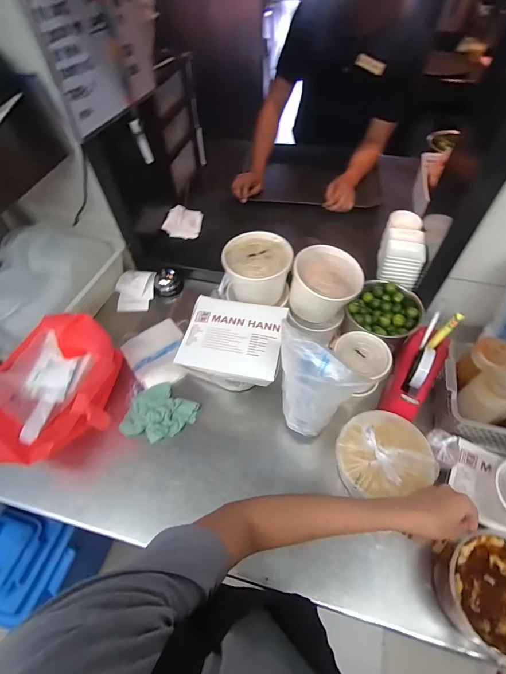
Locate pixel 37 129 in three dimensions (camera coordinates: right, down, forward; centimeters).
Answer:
(-40.4, -38.9, 60.1)

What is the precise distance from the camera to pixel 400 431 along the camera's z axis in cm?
54.1

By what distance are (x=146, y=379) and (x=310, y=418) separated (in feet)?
1.21

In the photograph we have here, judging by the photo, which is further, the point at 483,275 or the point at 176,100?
the point at 176,100

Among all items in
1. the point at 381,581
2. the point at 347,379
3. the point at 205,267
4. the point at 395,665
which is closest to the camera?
the point at 347,379

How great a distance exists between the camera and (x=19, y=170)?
59.8cm

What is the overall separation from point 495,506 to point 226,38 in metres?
2.15

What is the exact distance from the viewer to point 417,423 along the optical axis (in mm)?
642

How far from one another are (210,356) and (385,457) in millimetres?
330

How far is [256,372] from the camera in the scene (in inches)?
21.57

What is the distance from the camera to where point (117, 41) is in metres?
0.59

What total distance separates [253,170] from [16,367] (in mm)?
849

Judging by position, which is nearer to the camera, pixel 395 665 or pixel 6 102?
pixel 6 102

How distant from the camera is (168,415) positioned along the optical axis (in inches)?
25.36

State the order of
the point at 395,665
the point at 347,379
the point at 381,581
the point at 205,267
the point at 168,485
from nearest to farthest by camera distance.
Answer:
the point at 347,379 → the point at 381,581 → the point at 168,485 → the point at 205,267 → the point at 395,665

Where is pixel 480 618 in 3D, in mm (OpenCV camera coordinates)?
(294, 364, 414)

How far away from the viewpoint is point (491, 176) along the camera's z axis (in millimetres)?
517

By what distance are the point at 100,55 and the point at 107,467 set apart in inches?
29.66

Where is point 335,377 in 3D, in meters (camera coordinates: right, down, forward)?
(0.112, 0.055, 0.433)

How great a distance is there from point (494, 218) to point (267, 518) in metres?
0.60

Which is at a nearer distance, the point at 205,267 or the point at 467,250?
the point at 467,250

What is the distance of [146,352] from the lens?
744mm

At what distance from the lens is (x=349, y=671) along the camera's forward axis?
103.4cm
